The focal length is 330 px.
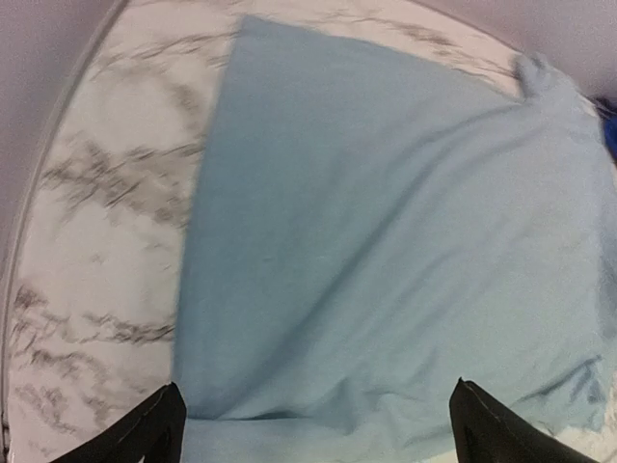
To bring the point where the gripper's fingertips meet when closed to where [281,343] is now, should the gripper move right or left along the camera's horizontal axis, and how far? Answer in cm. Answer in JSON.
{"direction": "left", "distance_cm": 2.8}

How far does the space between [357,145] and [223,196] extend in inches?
5.09

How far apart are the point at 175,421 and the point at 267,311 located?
0.540 ft

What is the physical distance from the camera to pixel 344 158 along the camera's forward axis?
0.29 m

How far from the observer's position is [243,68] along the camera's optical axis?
0.934 ft

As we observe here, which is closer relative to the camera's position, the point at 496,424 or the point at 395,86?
the point at 496,424

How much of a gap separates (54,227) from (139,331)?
0.412 feet

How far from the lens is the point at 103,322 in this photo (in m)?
0.23

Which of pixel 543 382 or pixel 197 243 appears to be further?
pixel 543 382

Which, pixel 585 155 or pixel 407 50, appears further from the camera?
pixel 585 155

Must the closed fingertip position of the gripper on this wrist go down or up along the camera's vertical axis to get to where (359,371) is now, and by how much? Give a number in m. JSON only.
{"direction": "down", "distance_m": 0.059}

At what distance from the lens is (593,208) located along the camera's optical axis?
0.35 metres

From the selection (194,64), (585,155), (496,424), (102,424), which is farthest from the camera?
(585,155)

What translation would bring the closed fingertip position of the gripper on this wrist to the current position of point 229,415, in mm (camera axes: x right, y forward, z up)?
(-70, 138, -90)

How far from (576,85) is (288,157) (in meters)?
0.54

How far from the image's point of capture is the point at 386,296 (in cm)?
27.1

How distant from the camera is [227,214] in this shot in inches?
10.20

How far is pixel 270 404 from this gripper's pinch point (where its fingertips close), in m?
0.17

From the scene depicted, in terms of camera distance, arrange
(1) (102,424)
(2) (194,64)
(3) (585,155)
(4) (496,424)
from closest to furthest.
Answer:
1. (4) (496,424)
2. (1) (102,424)
3. (2) (194,64)
4. (3) (585,155)

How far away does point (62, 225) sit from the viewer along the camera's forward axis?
0.23 m

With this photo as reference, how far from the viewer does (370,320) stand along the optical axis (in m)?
0.27

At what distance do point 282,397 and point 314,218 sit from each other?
0.495 feet

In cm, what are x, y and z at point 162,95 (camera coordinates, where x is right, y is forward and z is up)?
(-14.4, 26.6, 13.6)

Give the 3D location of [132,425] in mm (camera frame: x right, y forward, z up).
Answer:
(-47, 65, -48)

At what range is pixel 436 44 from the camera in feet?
1.11

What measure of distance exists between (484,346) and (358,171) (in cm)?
21.2

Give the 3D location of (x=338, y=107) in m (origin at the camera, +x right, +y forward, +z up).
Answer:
(0.023, 0.295, 0.125)
